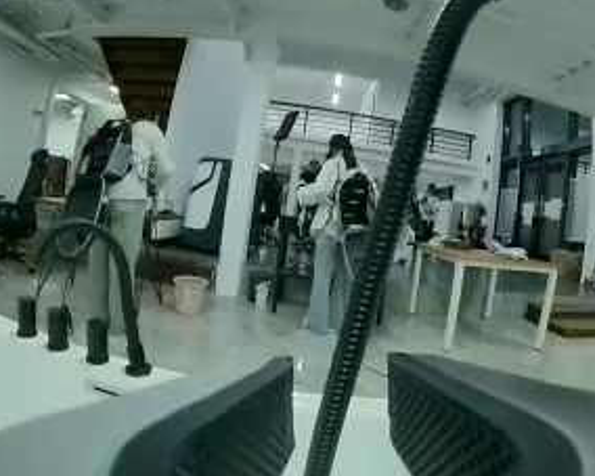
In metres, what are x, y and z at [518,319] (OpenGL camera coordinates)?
(2.435, -0.973, -3.012)

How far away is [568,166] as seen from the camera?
4.809m

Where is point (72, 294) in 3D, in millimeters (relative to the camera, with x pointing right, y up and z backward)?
(-1841, -486, -2353)

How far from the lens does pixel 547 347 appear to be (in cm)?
228.8

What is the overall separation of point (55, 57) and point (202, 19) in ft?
8.720

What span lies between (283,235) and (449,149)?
6006 millimetres

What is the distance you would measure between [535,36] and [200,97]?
364.4 centimetres

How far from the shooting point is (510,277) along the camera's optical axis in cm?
329.6

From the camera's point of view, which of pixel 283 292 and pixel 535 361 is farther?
pixel 283 292

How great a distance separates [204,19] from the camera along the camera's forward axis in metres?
2.840

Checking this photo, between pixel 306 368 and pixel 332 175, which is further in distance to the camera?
pixel 332 175

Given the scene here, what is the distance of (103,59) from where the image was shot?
3.623 meters

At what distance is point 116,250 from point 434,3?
2.992 m

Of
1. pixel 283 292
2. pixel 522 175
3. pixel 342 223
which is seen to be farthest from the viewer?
pixel 522 175

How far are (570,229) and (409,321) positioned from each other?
476.5 centimetres

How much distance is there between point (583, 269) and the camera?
408.6cm

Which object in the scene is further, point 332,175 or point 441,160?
point 441,160

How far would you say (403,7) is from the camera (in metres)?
1.866

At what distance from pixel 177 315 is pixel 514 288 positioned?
3613 millimetres

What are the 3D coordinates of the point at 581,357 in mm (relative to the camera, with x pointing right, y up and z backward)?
(2383, -1102, -2030)

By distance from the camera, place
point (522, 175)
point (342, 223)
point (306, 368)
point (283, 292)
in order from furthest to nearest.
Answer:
1. point (522, 175)
2. point (283, 292)
3. point (342, 223)
4. point (306, 368)

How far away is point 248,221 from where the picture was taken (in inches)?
121.44

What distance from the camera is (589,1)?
1451 mm
